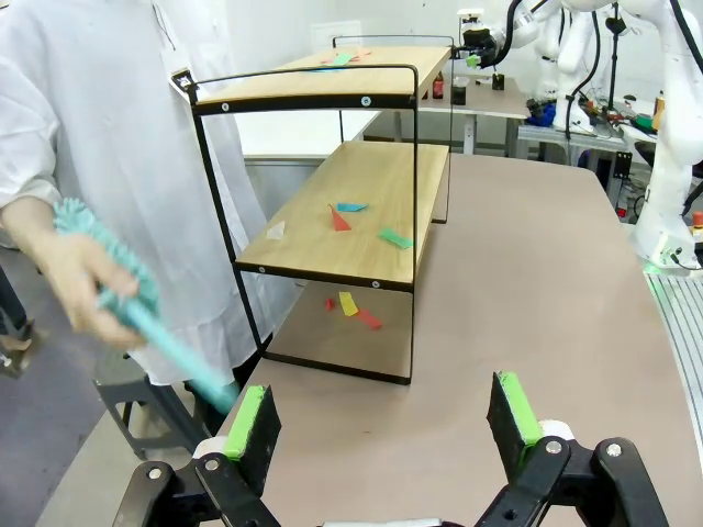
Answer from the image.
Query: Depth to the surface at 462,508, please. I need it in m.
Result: The surface at 462,508 sits about 0.342 m away.
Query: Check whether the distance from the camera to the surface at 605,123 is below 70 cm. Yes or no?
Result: no
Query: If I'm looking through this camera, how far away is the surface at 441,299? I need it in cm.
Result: It's about 60.2 cm away.
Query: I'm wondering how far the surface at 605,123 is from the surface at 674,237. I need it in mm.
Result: They're about 1407 mm apart.
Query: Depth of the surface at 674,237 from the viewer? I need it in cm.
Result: It's roughly 76.8 cm from the lens.
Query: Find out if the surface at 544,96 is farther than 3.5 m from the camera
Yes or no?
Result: no
